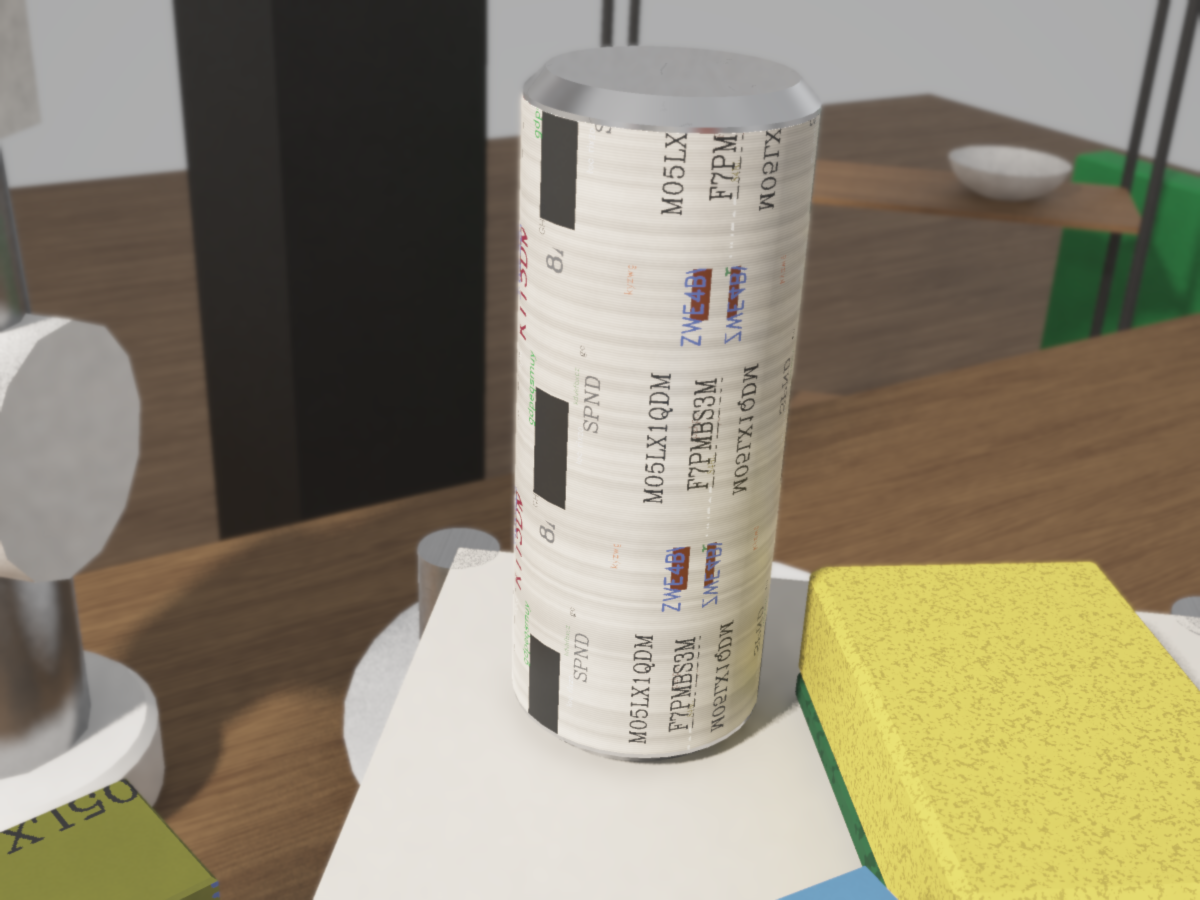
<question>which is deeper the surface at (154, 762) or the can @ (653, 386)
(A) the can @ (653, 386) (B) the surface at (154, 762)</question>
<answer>(B)</answer>
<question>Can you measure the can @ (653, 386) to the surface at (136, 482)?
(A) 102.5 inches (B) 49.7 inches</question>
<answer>(A)</answer>
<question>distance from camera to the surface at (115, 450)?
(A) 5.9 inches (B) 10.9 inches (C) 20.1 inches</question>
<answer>(C)</answer>
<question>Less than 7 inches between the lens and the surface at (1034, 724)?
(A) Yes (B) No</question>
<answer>(B)</answer>
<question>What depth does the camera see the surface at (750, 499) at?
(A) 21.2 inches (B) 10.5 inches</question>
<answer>(B)</answer>
